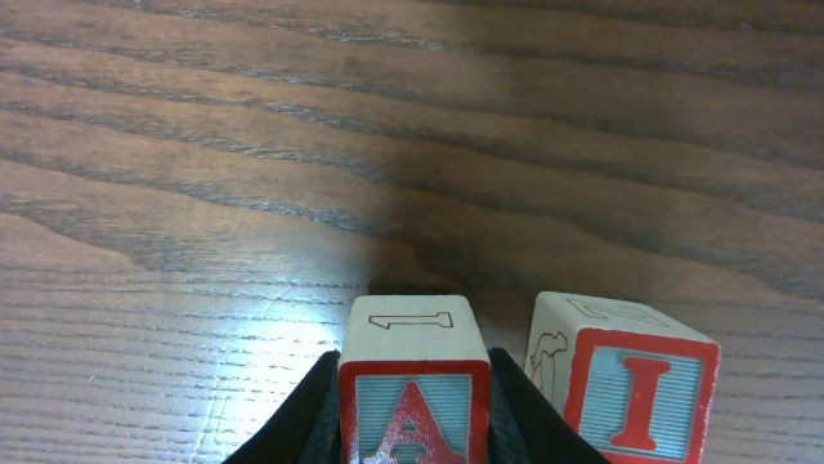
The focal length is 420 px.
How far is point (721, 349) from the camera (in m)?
0.114
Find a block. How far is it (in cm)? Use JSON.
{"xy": [413, 367], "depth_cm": 7.6}
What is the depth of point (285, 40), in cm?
11.1
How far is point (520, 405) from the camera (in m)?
0.068
